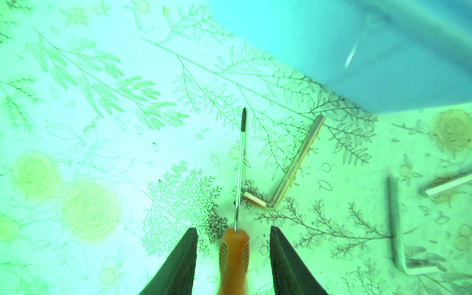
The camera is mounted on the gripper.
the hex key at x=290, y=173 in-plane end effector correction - Right: 4 centimeters / up: 2 centimeters
